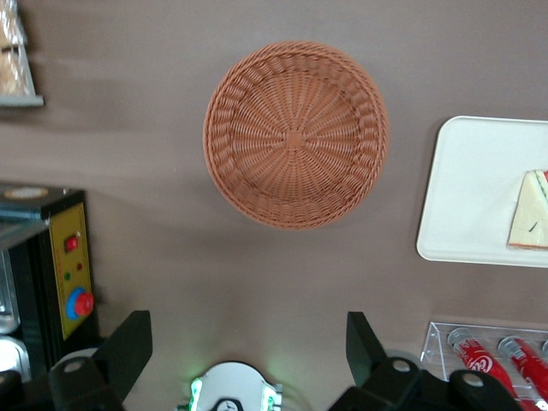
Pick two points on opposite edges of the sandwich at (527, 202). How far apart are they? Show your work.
True size ≈ 13.8 cm
Opposite edges: (527, 171), (527, 247)
Size in pixels = 247 - 171 = 76 px
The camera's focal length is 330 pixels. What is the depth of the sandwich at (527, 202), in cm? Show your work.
Depth = focal length · true size / size in pixels = 330 · 13.8 / 76 = 59.9 cm
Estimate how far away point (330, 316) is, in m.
0.69
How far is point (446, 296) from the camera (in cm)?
66.5
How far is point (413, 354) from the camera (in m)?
0.71
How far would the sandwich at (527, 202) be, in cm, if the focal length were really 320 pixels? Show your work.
Depth = focal length · true size / size in pixels = 320 · 13.8 / 76 = 58.1 cm
